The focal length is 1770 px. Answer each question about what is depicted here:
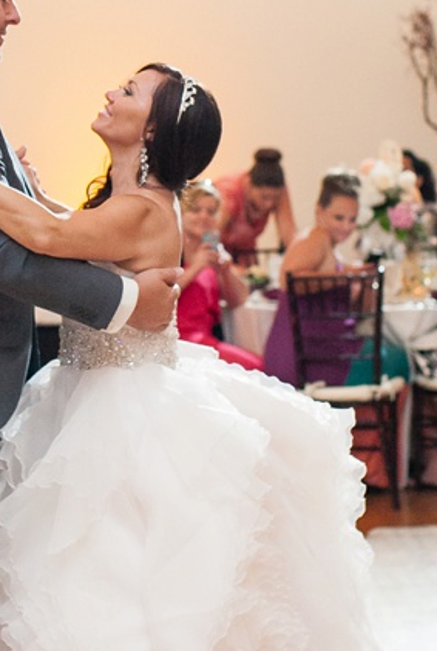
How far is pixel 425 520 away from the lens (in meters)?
6.76

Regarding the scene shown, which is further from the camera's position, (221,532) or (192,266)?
(192,266)

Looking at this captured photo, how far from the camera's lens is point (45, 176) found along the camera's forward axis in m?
10.2

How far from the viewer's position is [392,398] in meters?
7.05

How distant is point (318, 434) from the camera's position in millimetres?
3674

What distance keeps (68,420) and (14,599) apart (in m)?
0.36

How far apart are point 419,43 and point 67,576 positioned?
24.0 ft

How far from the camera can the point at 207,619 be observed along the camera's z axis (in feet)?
10.8

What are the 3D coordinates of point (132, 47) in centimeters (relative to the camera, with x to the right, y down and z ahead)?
(-50, -162, 1020)

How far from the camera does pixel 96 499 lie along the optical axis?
11.0ft

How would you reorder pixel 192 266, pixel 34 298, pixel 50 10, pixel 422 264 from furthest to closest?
pixel 50 10 → pixel 422 264 → pixel 192 266 → pixel 34 298

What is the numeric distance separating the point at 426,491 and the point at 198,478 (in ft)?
13.3

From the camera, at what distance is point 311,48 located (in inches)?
403

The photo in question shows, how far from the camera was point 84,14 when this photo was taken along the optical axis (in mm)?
10134

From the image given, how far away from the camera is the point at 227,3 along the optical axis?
401 inches

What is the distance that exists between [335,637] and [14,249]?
1.02 m

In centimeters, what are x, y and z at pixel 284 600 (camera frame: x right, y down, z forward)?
(13, 53, 351)

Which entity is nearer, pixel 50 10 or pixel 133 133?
pixel 133 133

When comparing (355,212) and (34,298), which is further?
(355,212)

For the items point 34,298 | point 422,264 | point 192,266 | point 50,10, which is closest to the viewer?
point 34,298

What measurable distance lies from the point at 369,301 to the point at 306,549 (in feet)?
11.0

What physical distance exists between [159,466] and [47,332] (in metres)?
1.82

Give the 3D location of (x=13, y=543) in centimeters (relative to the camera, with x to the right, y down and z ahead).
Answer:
(-39, 41, 340)
